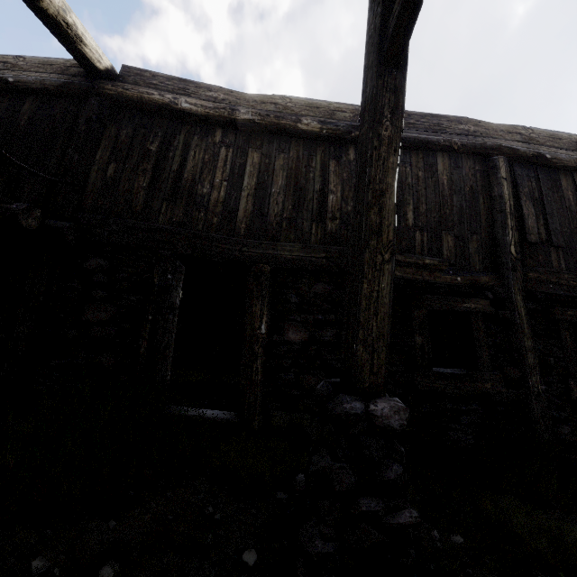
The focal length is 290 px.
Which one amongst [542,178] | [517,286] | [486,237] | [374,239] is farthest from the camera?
[542,178]

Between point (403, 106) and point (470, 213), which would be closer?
point (403, 106)

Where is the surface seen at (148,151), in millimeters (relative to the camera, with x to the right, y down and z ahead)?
(-2295, -2251, 4723)

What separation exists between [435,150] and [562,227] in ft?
8.53

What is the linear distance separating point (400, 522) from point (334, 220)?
3917 millimetres

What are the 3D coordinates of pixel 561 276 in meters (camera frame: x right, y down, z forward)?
(4.58, -0.20, 4.84)

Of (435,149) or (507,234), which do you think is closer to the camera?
(507,234)

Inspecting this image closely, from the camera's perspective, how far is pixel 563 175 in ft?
17.6

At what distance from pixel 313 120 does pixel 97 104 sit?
359 cm

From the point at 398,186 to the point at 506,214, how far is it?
1873 millimetres

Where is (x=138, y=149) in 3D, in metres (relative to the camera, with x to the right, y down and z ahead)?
(-2.49, -2.31, 4.79)

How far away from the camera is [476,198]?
510cm

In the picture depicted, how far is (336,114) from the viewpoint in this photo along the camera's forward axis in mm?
5281

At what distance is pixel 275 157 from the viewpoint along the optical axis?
16.4ft

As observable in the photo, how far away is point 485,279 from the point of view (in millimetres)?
4754

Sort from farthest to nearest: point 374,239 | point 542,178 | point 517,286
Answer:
point 542,178, point 517,286, point 374,239

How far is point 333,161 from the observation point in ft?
16.6

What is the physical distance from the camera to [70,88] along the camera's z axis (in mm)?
4789

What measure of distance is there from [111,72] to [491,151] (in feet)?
22.5

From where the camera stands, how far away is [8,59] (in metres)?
4.99

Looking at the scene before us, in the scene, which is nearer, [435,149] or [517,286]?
[517,286]

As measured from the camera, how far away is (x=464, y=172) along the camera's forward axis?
520 cm

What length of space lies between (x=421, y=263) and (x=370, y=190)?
285cm
